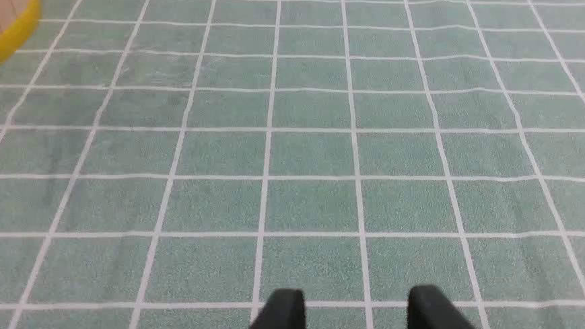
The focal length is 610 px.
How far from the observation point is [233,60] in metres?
0.40

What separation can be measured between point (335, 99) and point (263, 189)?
0.09 meters

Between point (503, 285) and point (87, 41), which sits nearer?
point (503, 285)

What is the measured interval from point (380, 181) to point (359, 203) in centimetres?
2.0

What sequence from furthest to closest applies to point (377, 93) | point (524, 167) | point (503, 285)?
point (377, 93), point (524, 167), point (503, 285)

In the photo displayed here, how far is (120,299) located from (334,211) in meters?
0.11

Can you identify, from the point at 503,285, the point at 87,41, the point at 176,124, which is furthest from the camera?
the point at 87,41

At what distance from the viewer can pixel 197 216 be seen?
0.30m

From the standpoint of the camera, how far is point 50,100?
37.2 centimetres

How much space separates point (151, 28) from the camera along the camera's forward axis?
43.5 centimetres

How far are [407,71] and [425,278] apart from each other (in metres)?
0.17

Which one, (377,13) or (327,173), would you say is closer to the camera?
(327,173)

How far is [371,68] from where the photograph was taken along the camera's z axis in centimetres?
39.6

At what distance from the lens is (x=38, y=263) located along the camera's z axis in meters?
0.28

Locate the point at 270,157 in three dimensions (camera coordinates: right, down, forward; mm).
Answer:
(-12, -4, 332)

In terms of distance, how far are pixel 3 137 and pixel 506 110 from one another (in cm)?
28.7

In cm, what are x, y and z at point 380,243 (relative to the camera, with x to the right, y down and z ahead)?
(4.1, 3.7, 28.4)

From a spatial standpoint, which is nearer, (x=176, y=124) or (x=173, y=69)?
(x=176, y=124)

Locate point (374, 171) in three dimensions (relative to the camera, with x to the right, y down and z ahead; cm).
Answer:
(4.4, 0.4, 32.2)

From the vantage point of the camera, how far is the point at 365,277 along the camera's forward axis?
0.886ft

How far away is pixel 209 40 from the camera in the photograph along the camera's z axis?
0.42 metres

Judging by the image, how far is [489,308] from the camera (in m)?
0.26

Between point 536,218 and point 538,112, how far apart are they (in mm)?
91
